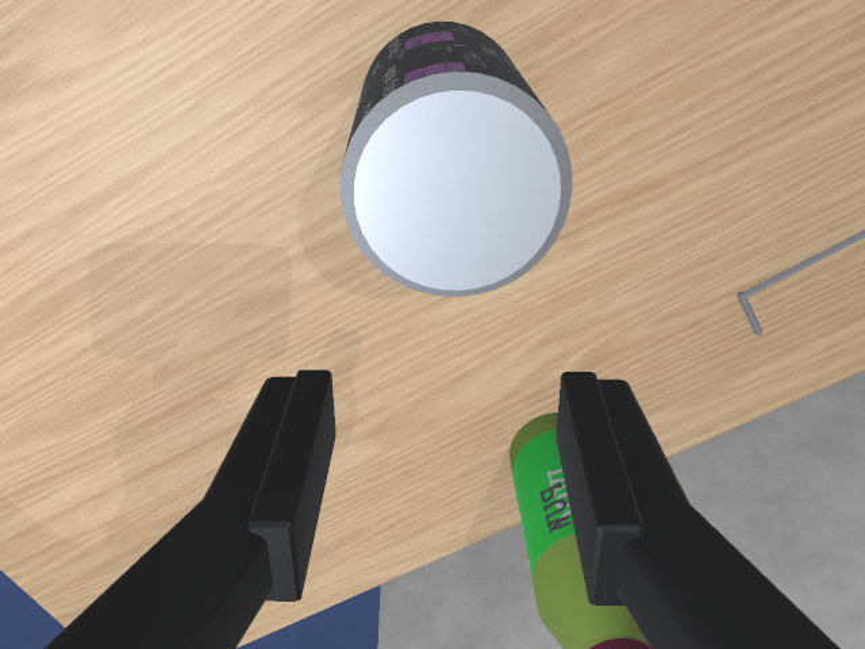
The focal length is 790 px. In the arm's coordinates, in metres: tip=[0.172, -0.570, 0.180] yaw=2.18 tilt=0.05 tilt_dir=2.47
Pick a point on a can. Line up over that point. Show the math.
Can: at (453, 165)
Spot straight below the gripper: (429, 183)
Gap right in the picture ~ 0.006 m
Gap up in the picture ~ 0.005 m
Picture right, in the arm's axes = (cos(yaw), sin(yaw)) = (cos(2.18), sin(2.18)) = (-0.572, 0.820)
Picture up, in the arm's axes = (-sin(yaw), cos(yaw)) = (-0.820, -0.572)
Move = gap right * picture right + gap up * picture up = 0.006 * (-0.572, 0.820) + 0.005 * (-0.820, -0.572) = (-0.008, 0.002) m
New position = tip + move = (0.172, -0.570) + (-0.008, 0.002) = (0.164, -0.568) m
Length of the move = sqrt((-0.008)**2 + 0.002**2) = 0.008 m
Lined up already (within 0.02 m)? 0.008 < 0.02, so yes
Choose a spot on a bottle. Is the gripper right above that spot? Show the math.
Bottle: at (560, 548)
Spot straight below the gripper: (429, 183)
Gap right in the picture ~ 0.054 m
Gap up in the picture ~ -0.163 m
Picture right, in the arm's axes = (cos(yaw), sin(yaw)) = (cos(2.18), sin(2.18)) = (-0.572, 0.820)
Picture up, in the arm's axes = (-sin(yaw), cos(yaw)) = (-0.820, -0.572)
Move = gap right * picture right + gap up * picture up = 0.054 * (-0.572, 0.820) + (-0.163) * (-0.820, -0.572) = (0.103, 0.138) m
New position = tip + move = (0.172, -0.570) + (0.103, 0.138) = (0.275, -0.432) m
Length of the move = sqrt(0.103**2 + 0.138**2) = 0.172 m
Lined up (within 0.02 m)? 0.172 >= 0.02, so no
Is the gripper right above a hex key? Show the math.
Hex key: at (785, 275)
Spot straight below the gripper: (429, 183)
Gap right in the picture ~ 0.168 m
Gap up in the picture ~ -0.082 m
Picture right, in the arm's axes = (cos(yaw), sin(yaw)) = (cos(2.18), sin(2.18)) = (-0.572, 0.820)
Picture up, in the arm's axes = (-sin(yaw), cos(yaw)) = (-0.820, -0.572)
Move = gap right * picture right + gap up * picture up = 0.168 * (-0.572, 0.820) + (-0.082) * (-0.820, -0.572) = (-0.029, 0.185) m
New position = tip + move = (0.172, -0.570) + (-0.029, 0.185) = (0.143, -0.385) m
Length of the move = sqrt((-0.029)**2 + 0.185**2) = 0.187 m
Lined up (within 0.02 m)? 0.187 >= 0.02, so no
